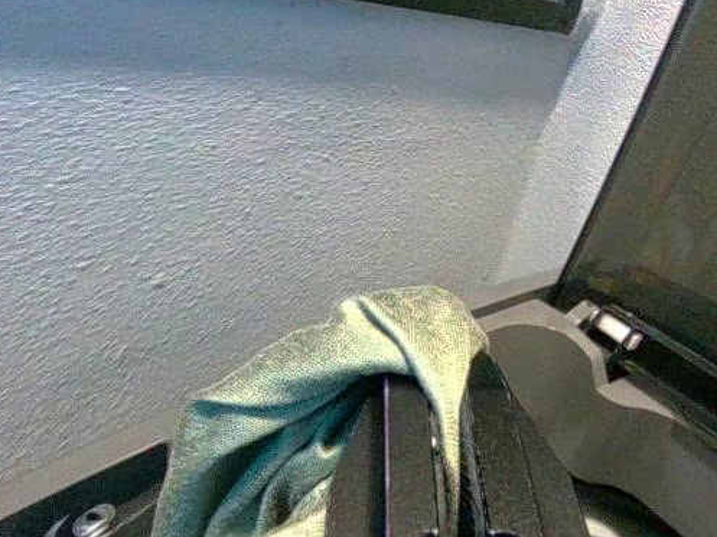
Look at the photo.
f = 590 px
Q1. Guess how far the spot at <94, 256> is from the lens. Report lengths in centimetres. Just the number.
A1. 38.3

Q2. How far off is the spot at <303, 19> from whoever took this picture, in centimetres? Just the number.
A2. 39.1

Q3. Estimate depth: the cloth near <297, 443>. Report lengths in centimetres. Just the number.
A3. 10.5

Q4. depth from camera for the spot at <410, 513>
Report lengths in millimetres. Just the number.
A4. 68

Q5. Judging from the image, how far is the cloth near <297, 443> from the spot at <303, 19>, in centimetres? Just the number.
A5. 34.8

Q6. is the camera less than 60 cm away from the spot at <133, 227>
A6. yes

